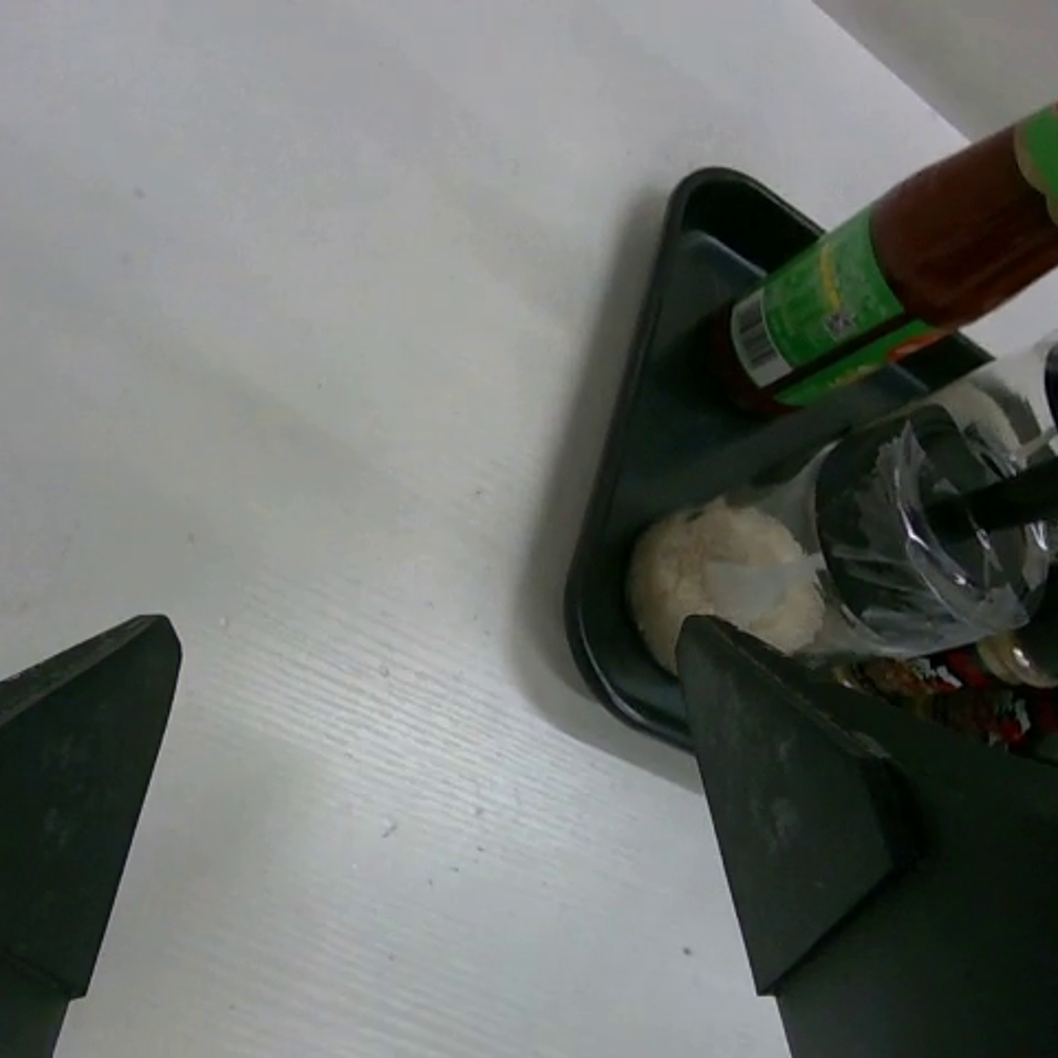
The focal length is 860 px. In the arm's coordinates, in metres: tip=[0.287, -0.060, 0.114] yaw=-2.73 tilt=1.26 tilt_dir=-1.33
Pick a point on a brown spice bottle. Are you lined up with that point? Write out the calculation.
Brown spice bottle: at (1003, 210)
Where the gripper would land if lowered vertically: (259, 713)
Error right in the image ≈ 0.175 m
Error up in the image ≈ 0.140 m
Image right, in the arm's axes = (cos(yaw), sin(yaw)) = (cos(-2.73), sin(-2.73)) = (-0.916, -0.400)
Image up, in the arm's axes = (-sin(yaw), cos(yaw)) = (0.400, -0.916)
Move = error right * image right + error up * image up = 0.175 * (-0.916, -0.400) + 0.140 * (0.400, -0.916) = (-0.104, -0.198) m
Goal = tip + move = (0.287, -0.060) + (-0.104, -0.198) = (0.183, -0.258) m
Distance to move = sqrt((-0.104)^2 + (-0.198)^2) = 0.224 m
Lined up (within 0.02 m)? 0.224 >= 0.02, so no
